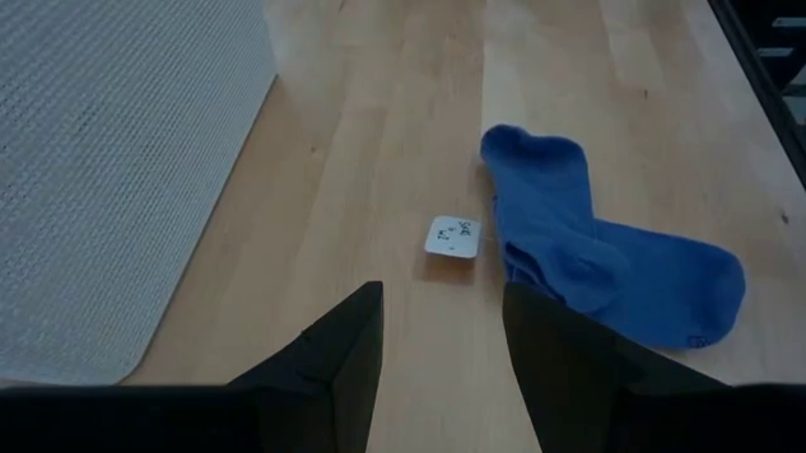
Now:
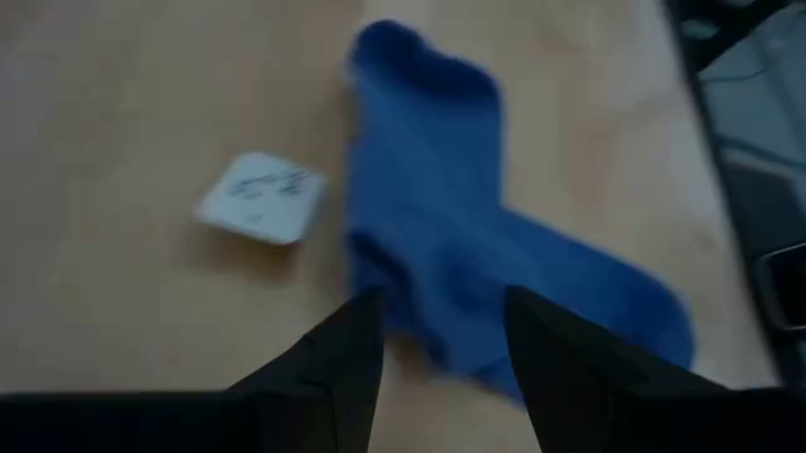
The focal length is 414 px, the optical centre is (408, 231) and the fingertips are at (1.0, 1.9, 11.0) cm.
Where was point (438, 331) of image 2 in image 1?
[560, 293]
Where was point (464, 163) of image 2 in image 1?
[564, 198]
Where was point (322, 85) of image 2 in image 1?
[467, 169]
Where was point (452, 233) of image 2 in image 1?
[560, 238]
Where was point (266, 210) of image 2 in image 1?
[456, 244]
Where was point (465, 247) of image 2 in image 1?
[572, 247]
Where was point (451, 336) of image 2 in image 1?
[567, 295]
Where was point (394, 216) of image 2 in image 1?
[525, 236]
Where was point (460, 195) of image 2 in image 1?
[565, 217]
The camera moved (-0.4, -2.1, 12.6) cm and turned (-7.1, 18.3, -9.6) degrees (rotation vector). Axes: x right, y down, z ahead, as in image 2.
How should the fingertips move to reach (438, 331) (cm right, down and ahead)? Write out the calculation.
In image 1: (560, 293)
Lens distortion: small
Corrected for the turn = (560, 293) rotated by (7.1, -18.3, 9.6) degrees = (414, 251)
Parallax in y = 251 - 331 = -80 px
Pixels from centre = 251 - 231 = 20 px
Depth = (focal length × move down - pixels from centre × move ahead) / parallax = (414 × (-2.1) - 20 × 12.6) / (-80) = (-869.4 - 252) / (-80) = -1121.4 / (-80) = 14.0 cm
Right of the camera = (x - centre x) × depth / focal length = (438 - 408) × 14.0 / 414 = 1.0 cm
Down from the camera = (y - centre y) × depth / focal length = (331 - 231) × 14.0 / 414 = 3.4 cm
From the fingertips = (right, down, depth) - fingertips = (1.0, 3.4, 14.0) - (1.0, 1.9, 11.0) = (0.0, 1.5, 3.0) cm
Would the fingertips close on that exact spot? no
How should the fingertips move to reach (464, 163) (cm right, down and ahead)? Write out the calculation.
In image 1: (564, 198)
Lens distortion: small, but the shift is too small to rely on once the turn is undone
Depth by eye ≈ 19.2 cm
Right of the camera = (x - centre x) × depth / focal length = (464 - 408) × 19.2 / 414 = 2.6 cm
Down from the camera = (y - centre y) × depth / focal length = (163 - 231) × 19.2 / 414 = -3.2 cm
From the fingertips = (right, down, depth) - fingertips = (2.6, -3.2, 19.2) - (1.0, 1.9, 11.0) = (1.6, -5.1, 8.2) cm
Would the fingertips close on that exact spot? no
